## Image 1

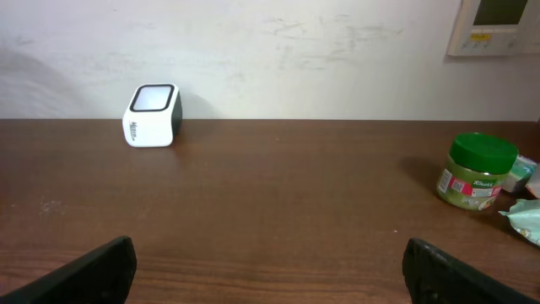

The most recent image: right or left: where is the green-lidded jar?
Right.
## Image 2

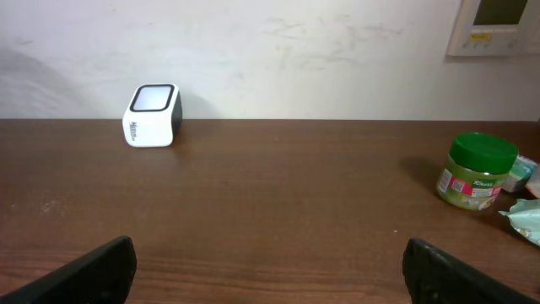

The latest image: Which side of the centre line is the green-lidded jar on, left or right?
Right.
